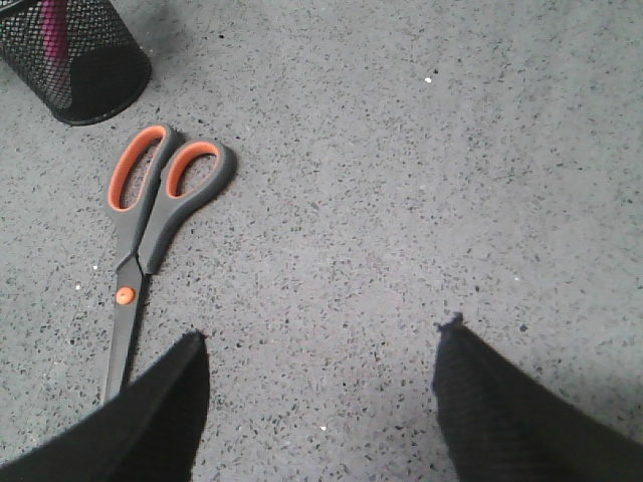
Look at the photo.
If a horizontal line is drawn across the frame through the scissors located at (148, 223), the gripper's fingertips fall below it.
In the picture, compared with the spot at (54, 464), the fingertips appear higher.
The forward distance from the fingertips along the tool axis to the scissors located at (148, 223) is 18 cm.
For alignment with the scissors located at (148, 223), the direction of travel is left.
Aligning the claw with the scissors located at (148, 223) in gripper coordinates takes 10 cm left and 3 cm down.
